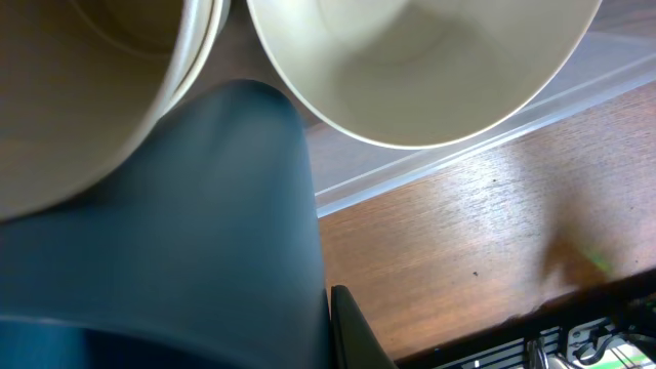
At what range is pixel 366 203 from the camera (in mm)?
302

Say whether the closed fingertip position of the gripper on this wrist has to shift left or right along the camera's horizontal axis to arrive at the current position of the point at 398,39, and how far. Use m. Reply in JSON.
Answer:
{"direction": "right", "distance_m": 0.047}

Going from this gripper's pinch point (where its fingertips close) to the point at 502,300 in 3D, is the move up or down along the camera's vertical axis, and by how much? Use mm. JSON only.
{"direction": "down", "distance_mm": 103}

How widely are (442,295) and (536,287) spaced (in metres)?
0.119

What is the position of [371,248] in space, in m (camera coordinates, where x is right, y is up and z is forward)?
(0.042, -0.062, 0.326)

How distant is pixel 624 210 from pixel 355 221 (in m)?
0.297

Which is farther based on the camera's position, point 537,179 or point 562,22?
point 537,179

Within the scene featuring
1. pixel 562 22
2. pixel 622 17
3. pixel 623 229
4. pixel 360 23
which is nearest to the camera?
pixel 562 22

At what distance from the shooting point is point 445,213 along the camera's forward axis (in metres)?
0.320

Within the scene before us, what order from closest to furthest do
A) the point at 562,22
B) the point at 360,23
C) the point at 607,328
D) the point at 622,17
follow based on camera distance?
the point at 562,22, the point at 360,23, the point at 622,17, the point at 607,328

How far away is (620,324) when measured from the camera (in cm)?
39.5

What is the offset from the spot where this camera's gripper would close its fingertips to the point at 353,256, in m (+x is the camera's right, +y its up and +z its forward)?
(0.025, -0.036, 0.232)

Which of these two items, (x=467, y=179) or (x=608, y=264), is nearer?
(x=467, y=179)

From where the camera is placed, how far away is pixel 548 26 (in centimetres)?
18.1

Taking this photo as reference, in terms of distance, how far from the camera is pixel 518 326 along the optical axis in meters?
0.413

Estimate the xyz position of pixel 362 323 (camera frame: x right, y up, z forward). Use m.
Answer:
(0.007, -0.029, 0.070)

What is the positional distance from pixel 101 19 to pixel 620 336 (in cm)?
60.0

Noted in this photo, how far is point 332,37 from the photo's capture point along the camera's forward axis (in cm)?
21.4

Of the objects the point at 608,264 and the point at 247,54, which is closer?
the point at 247,54

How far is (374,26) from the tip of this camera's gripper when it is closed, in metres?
0.187

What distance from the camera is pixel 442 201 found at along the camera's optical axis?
31.3 cm

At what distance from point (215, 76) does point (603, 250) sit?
1.465ft

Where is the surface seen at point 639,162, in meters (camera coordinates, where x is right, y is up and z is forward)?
(0.309, 0.023, 0.327)

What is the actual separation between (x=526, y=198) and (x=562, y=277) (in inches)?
5.47

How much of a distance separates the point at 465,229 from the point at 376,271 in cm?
9.9

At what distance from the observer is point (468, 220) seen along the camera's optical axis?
32.9 centimetres

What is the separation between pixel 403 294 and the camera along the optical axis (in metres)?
0.362
